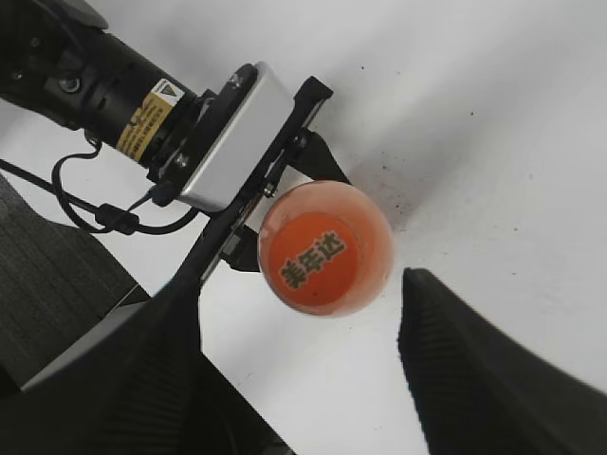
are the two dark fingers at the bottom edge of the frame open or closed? They're open, with a gap between them.
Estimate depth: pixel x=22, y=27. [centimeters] Its depth is about 23.1 cm.
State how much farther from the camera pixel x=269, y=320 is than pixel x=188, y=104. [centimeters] Around 11.8 cm, I think.
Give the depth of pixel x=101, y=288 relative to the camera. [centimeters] Pixel x=101, y=288 sits about 119.3 cm away.
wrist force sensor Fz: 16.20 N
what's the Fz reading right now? 16.20 N
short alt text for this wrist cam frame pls Orange object beside a robot arm's gripper
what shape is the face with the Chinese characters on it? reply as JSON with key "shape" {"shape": "circle"}
